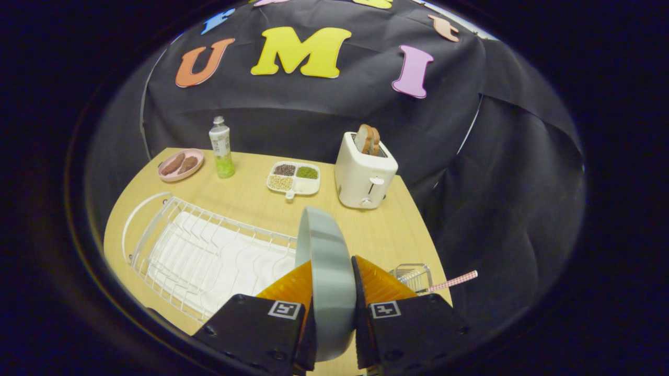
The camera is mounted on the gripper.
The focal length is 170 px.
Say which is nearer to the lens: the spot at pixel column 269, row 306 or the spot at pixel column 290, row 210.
spot at pixel column 269, row 306
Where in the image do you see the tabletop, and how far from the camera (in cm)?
column 251, row 201, 42.4 centimeters
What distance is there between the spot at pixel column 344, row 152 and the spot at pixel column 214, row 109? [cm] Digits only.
64.6
